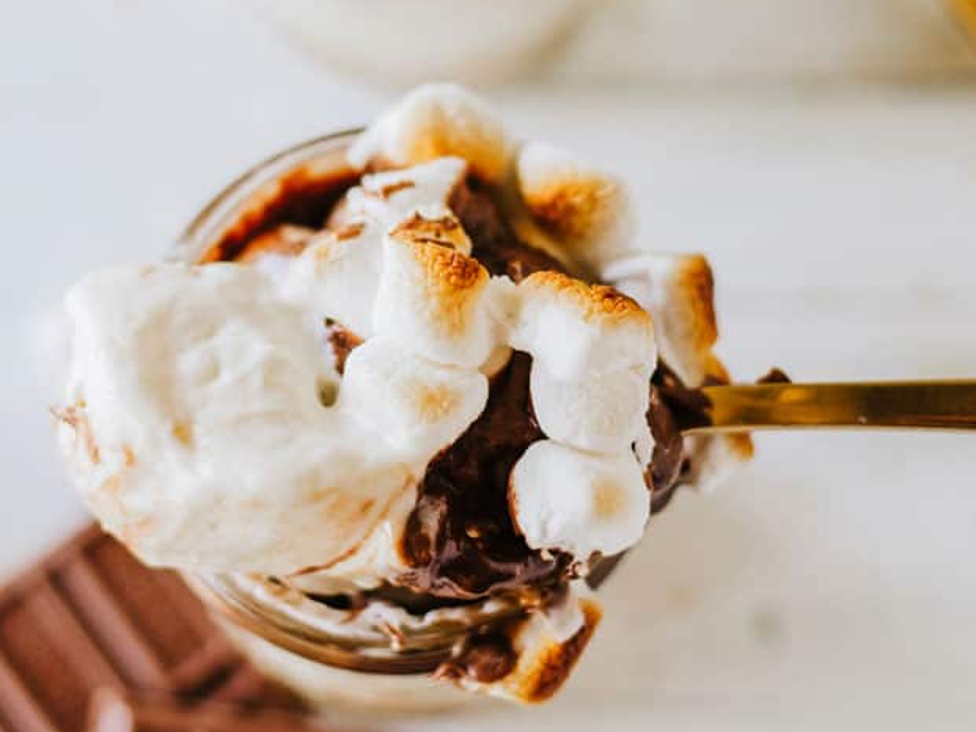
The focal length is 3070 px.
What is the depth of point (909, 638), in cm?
45.1
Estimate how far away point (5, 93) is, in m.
0.468
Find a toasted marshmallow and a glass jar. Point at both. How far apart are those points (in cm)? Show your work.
Toasted marshmallow: at (437, 135), depth ≈ 37.4 cm
Glass jar: at (282, 603), depth ≈ 37.7 cm
Offset in the image plane ≈ 6.1 cm
Depth offset = 37.7 - 37.4 = 0.3 cm
Distance = √(offset in the image plane² + depth offset²) = √(6.1² + 0.3²) = 6.1 cm
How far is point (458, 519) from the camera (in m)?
0.356
